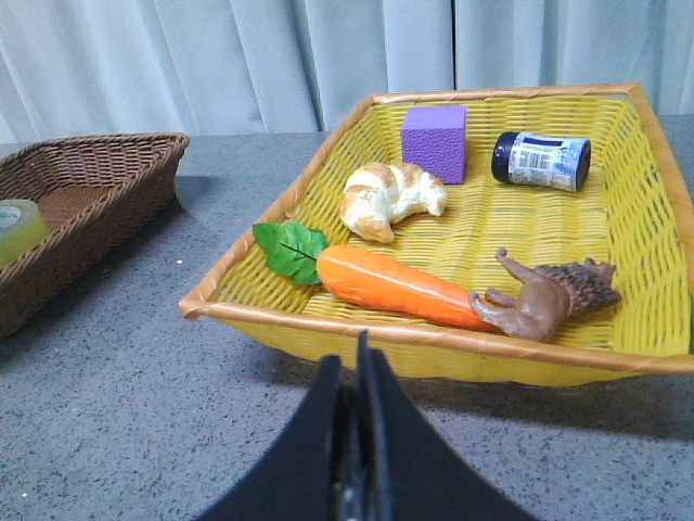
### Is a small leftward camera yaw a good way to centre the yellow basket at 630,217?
no

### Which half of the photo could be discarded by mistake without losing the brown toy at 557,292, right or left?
left

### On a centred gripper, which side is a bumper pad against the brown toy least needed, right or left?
left

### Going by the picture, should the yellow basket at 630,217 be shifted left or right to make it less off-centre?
left

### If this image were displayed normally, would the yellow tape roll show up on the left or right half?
left

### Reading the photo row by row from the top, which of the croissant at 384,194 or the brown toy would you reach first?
the croissant

